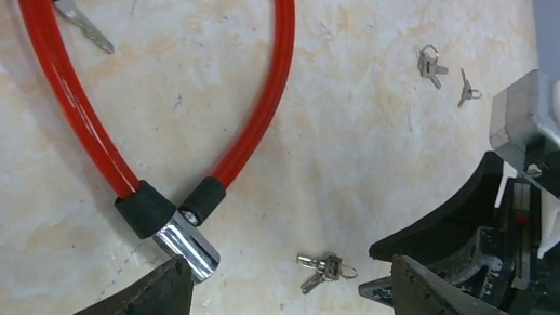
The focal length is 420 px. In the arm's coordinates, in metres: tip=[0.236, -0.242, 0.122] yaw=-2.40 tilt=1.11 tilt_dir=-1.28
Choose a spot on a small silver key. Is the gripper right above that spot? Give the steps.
Small silver key: pixel (64, 5)
Where the gripper would land: (164, 257)
Gap right in the picture ≈ -0.057 m
Gap up in the picture ≈ 0.120 m
Picture right, in the arm's axes = (cos(yaw), sin(yaw)) = (cos(-2.40), sin(-2.40)) = (-0.737, -0.675)
Picture up, in the arm's axes = (-sin(yaw), cos(yaw)) = (0.675, -0.737)
Move = gap right × picture right + gap up × picture up = -0.057 × (-0.737, -0.675) + 0.120 × (0.675, -0.737) = (0.123, -0.050) m
New position = tip + move = (0.236, -0.242) + (0.123, -0.050) = (0.359, -0.292) m
Distance to move = √(0.123² + (-0.050)²) = 0.133 m
Lined up (within 0.02 m)? 0.133 ≥ 0.02, so no
